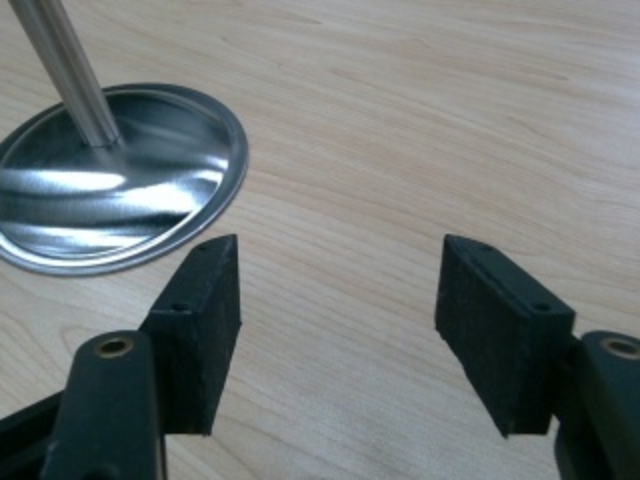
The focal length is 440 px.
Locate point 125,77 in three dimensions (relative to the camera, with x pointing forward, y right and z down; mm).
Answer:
(287, -132, -110)

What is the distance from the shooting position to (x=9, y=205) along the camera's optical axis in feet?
0.695

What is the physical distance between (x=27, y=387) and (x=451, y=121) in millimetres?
249

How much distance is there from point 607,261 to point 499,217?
49 millimetres

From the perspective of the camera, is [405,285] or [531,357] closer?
[531,357]

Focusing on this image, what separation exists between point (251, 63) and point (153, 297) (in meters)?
0.185

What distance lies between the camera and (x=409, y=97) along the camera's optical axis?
0.273m

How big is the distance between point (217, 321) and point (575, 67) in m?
0.310

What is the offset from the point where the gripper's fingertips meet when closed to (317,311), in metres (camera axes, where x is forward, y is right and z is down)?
(0.072, -0.006, 0.022)

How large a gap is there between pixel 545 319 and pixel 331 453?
106mm

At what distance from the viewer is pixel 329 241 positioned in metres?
0.207

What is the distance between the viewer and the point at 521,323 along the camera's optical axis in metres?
0.072

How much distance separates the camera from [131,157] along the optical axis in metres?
0.224

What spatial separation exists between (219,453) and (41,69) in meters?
0.289

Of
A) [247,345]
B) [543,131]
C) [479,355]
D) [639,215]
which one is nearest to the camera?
[479,355]

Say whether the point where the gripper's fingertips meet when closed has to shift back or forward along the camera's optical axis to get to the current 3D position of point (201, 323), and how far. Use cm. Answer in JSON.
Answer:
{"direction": "back", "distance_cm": 3.9}

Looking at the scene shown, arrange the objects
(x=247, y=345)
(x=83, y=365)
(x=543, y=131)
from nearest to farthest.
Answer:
1. (x=83, y=365)
2. (x=247, y=345)
3. (x=543, y=131)

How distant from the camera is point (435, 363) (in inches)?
6.73

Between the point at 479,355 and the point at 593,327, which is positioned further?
the point at 593,327

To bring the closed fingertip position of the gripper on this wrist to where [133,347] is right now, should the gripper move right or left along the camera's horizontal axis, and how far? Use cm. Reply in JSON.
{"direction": "left", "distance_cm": 3.4}

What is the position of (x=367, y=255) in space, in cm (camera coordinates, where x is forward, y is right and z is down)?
(20.2, 2.1, 0.7)

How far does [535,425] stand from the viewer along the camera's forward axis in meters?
0.077

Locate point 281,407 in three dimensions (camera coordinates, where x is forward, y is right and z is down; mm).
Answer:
(160, -15, 62)

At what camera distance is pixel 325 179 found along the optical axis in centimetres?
23.0

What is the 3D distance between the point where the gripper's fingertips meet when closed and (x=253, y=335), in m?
0.078

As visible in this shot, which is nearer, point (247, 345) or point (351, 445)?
point (351, 445)

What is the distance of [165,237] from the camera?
0.666 feet
